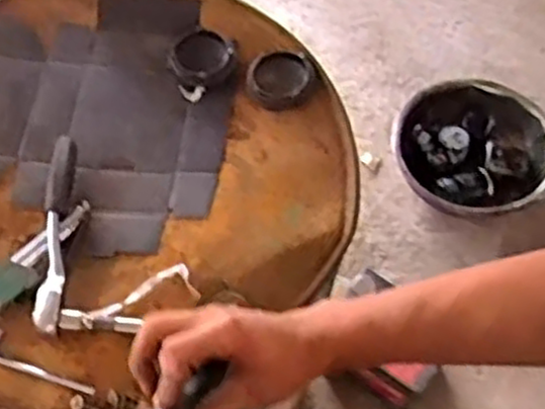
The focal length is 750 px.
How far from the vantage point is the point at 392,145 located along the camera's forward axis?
2009 mm

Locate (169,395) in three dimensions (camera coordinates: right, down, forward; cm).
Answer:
(-6.7, 12.4, 48.3)

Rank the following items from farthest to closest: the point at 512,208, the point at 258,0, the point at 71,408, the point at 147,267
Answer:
the point at 258,0 → the point at 512,208 → the point at 147,267 → the point at 71,408

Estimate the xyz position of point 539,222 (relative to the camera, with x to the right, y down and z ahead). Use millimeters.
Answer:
(653, 44, 1914)

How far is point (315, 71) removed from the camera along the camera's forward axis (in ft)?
3.044

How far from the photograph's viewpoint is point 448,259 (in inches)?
73.79

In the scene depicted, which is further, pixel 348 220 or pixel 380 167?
pixel 380 167

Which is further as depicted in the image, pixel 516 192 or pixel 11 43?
pixel 516 192

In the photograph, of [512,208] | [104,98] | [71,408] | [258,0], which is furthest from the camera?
[258,0]

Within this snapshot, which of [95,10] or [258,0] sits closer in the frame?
[95,10]

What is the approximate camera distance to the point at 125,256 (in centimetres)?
80.5

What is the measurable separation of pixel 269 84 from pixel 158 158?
0.165 metres

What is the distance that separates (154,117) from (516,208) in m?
1.181

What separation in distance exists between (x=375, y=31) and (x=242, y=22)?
1.372 m

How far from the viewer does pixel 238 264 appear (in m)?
0.790

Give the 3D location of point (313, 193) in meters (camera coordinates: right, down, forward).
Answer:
(0.046, -0.012, 0.859)

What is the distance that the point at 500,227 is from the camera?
6.283 ft

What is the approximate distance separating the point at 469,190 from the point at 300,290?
1168 mm

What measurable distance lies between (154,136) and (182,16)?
0.535 feet

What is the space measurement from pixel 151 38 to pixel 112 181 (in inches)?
8.16

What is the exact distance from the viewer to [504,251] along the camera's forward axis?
76.42 inches

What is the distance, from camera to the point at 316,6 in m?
2.313

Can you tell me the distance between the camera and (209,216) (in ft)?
2.731
